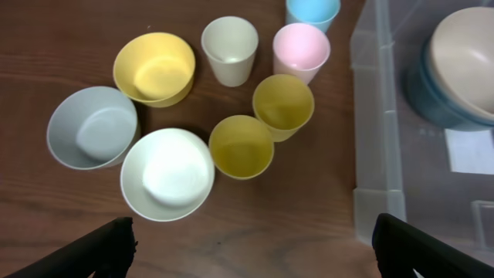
Query: Toward the pink cup at (301, 43): must the white bowl at (167, 174) shift left or right in the frame?
Result: right
Query: Horizontal direction for moving the yellow cup at (155, 61) to the pink cup at (301, 43)? (left/right)
Result: right
Query: Quick one: the yellow cup at (155, 61) wider than 9.3 inches?
Result: no
Query: For reaching the pink cup at (301, 43), does the white bowl at (167, 174) go up or down in the picture?
Result: up
Query: Starting at the yellow cup at (155, 61) in the picture, would you move down or up to reach the white bowl at (167, 174)?
Result: down
